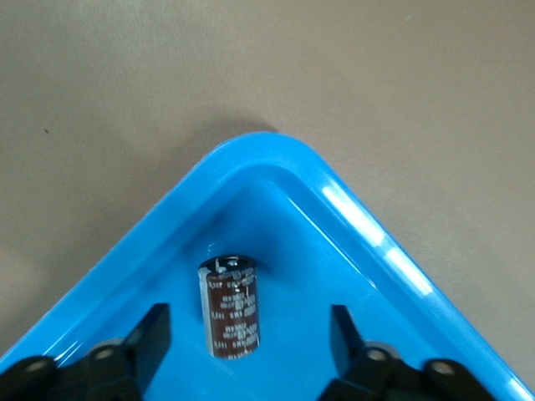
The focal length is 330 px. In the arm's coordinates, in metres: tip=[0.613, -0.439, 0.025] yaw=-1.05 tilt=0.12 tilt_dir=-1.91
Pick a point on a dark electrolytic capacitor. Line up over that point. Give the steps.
Dark electrolytic capacitor: at (227, 277)
Where the gripper would land: (249, 326)
Gap right in the image ~ -0.010 m
Gap up in the image ~ 0.030 m
Image right, in the arm's axes = (cos(yaw), sin(yaw)) = (cos(-1.05), sin(-1.05)) = (0.498, -0.867)
Image up, in the arm's axes = (-sin(yaw), cos(yaw)) = (0.867, 0.498)
Move = gap right * image right + gap up * image up = -0.010 * (0.498, -0.867) + 0.030 * (0.867, 0.498) = (0.021, 0.024) m
Goal = tip + move = (0.613, -0.439) + (0.021, 0.024) = (0.634, -0.415) m
Distance to move = sqrt(0.021**2 + 0.024**2) = 0.032 m
Lined up before the move (within 0.02 m)? 0.032 >= 0.02, so no
